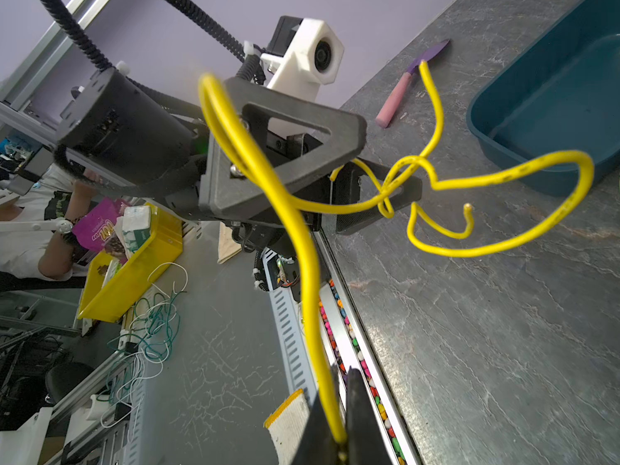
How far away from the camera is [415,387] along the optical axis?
30.4 centimetres

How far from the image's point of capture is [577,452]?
209 mm

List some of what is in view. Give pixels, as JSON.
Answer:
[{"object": "yellow cable", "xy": [310, 266]}]

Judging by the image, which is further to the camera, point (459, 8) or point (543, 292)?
point (459, 8)

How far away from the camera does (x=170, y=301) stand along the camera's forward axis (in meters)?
0.69

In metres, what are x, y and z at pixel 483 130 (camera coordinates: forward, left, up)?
(0.354, -0.238, 0.130)

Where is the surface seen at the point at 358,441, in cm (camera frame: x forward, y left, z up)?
(6.5, -1.2, -4.6)

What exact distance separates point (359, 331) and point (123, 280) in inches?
24.56

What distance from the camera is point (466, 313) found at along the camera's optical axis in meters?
0.30

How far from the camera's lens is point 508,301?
10.99 inches

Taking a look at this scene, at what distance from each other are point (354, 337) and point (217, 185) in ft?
1.00

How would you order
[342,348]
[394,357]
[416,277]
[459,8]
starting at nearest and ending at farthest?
[394,357], [416,277], [342,348], [459,8]

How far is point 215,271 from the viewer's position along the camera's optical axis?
0.64 meters

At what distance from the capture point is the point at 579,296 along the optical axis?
244 millimetres

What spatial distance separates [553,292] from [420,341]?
14.5cm

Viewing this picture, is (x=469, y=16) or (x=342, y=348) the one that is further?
(x=469, y=16)

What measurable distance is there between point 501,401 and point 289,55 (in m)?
0.34

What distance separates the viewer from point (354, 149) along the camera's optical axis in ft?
0.39
